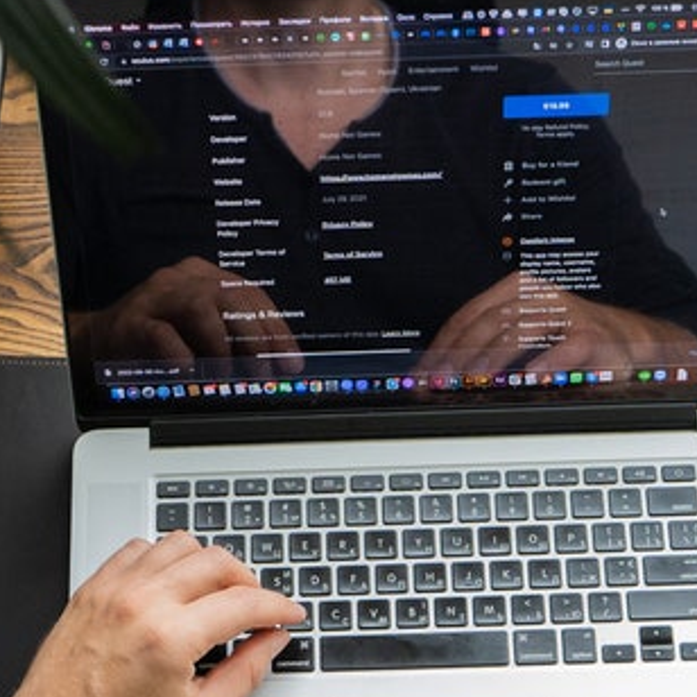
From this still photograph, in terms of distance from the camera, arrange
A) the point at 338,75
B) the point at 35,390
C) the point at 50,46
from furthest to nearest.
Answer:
1. the point at 35,390
2. the point at 338,75
3. the point at 50,46

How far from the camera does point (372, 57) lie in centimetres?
90

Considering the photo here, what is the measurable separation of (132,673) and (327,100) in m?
0.33

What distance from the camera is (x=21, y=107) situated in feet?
3.86

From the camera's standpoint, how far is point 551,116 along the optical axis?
3.00 ft

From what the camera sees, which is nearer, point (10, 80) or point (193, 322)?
point (193, 322)

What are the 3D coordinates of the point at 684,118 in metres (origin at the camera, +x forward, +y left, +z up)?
(0.91, -0.18, 0.12)

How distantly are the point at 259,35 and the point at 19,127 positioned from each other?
1.08ft

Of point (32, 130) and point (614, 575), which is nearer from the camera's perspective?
point (614, 575)

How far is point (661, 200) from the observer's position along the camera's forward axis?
3.07 feet

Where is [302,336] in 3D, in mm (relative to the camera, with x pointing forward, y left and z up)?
(975, 27, 7)

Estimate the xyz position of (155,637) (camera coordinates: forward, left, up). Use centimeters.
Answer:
(88, 10, -15)

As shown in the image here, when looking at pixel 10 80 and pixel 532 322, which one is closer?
pixel 532 322

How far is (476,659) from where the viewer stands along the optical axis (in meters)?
0.93

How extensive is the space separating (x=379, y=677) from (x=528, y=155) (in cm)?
31

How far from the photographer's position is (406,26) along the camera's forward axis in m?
0.89

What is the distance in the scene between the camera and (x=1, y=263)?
112 centimetres

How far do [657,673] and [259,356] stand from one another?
0.97 feet

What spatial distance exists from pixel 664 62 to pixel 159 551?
384 millimetres

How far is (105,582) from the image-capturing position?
91 cm

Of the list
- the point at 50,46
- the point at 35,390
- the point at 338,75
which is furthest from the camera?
the point at 35,390

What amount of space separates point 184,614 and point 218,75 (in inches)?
11.5

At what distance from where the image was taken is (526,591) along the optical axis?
3.11 ft
